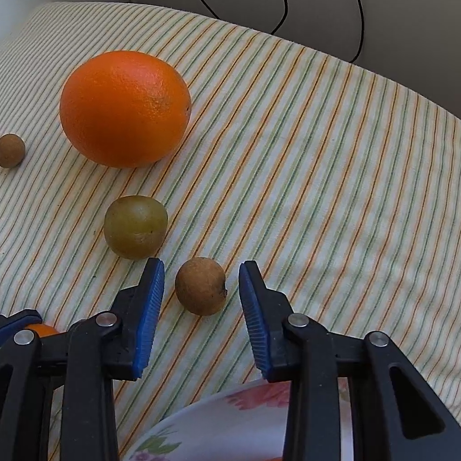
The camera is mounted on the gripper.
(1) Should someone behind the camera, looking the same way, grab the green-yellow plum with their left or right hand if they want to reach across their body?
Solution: right
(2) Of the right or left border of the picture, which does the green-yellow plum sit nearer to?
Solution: left
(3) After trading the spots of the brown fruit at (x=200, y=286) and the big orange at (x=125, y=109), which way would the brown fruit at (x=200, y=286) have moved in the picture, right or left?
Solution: left
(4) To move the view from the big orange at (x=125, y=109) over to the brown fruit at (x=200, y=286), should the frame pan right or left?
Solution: right
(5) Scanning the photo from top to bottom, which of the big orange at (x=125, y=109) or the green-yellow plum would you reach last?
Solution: the green-yellow plum
